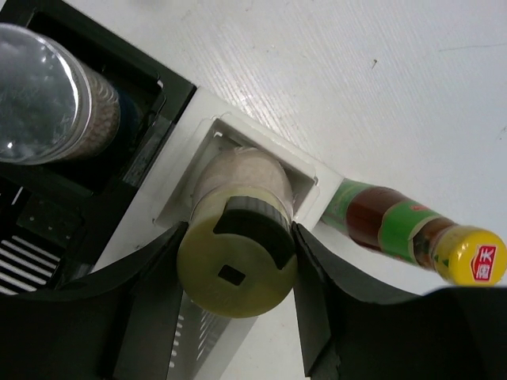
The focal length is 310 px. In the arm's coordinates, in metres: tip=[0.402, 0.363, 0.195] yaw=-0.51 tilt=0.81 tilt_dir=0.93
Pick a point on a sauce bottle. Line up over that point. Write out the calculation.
Sauce bottle: pixel (386, 222)
Where the gripper would land: (240, 229)
Offset right in the image ≈ 0.102 m
Offset up in the image ≈ -0.006 m (as if seen from straight overhead; perspective puts the point's pixel above the landing spot)
Image right, in the arm's axes = (cos(yaw), sin(yaw)) = (cos(-0.51), sin(-0.51)) = (0.873, -0.488)
Image up, in the arm's axes = (-sin(yaw), cos(yaw)) = (0.488, 0.873)
Move = offset right × image right + offset up × image up = 0.102 × (0.873, -0.488) + (-0.006) × (0.488, 0.873) = (0.086, -0.055) m
New position = tip + move = (0.402, 0.363) + (0.086, -0.055) = (0.488, 0.308) m
Distance to move = √(0.086² + (-0.055)²) = 0.102 m
Lined up to begin with (within 0.02 m)? 0.102 ≥ 0.02, so no
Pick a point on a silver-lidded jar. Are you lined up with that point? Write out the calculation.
Silver-lidded jar: pixel (59, 106)
Where the gripper would land: (240, 229)
Offset right in the image ≈ -0.079 m
Offset up in the image ≈ 0.055 m
Image right, in the arm's axes = (cos(yaw), sin(yaw)) = (cos(-0.51), sin(-0.51)) = (0.873, -0.488)
Image up, in the arm's axes = (-sin(yaw), cos(yaw)) = (0.488, 0.873)
Move = offset right × image right + offset up × image up = -0.079 × (0.873, -0.488) + 0.055 × (0.488, 0.873) = (-0.042, 0.087) m
New position = tip + move = (0.402, 0.363) + (-0.042, 0.087) = (0.360, 0.450) m
Distance to move = √((-0.042)² + 0.087²) = 0.097 m
Lined up (within 0.02 m)? 0.097 ≥ 0.02, so no
